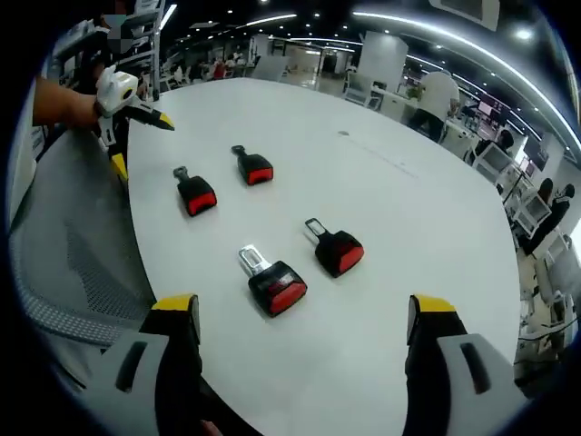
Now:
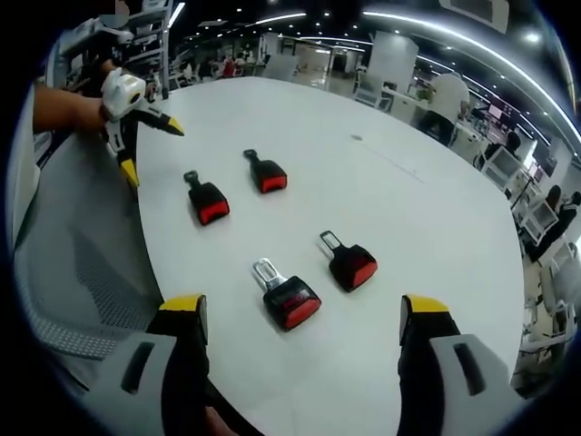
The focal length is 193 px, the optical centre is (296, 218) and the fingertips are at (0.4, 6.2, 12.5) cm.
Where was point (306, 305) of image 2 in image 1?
[291, 290]
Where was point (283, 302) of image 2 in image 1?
[268, 287]
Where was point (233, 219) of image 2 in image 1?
[220, 210]
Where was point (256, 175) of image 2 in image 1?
[243, 169]
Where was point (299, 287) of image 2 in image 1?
[284, 272]
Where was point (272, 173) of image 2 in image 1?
[259, 165]
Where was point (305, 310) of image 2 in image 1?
[291, 294]
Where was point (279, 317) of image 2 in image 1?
[265, 302]
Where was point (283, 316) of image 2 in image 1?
[269, 301]
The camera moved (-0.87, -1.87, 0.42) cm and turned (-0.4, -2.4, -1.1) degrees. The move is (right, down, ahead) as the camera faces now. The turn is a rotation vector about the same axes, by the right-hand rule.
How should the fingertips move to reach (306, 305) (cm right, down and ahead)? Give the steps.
Match in image 1: (291, 290)
Lens distortion: too large to triangulate
Estimated depth ≈ 18.7 cm
Right of the camera ≈ 1.1 cm
Down from the camera ≈ 9.1 cm
Offset = (right, down, depth) - fingertips = (1.1, 9.1, 18.7) - (0.4, 6.2, 12.5) = (0.7, 2.9, 6.2) cm
Is that point where the fingertips would close? no
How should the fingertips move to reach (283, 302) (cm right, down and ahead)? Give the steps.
Match in image 1: (268, 287)
Lens distortion: too large to triangulate
Estimated depth ≈ 18.5 cm
Right of the camera ≈ -1.4 cm
Down from the camera ≈ 8.7 cm
Offset = (right, down, depth) - fingertips = (-1.4, 8.7, 18.5) - (0.4, 6.2, 12.5) = (-1.8, 2.5, 6.0) cm
Is that point where the fingertips would close? no
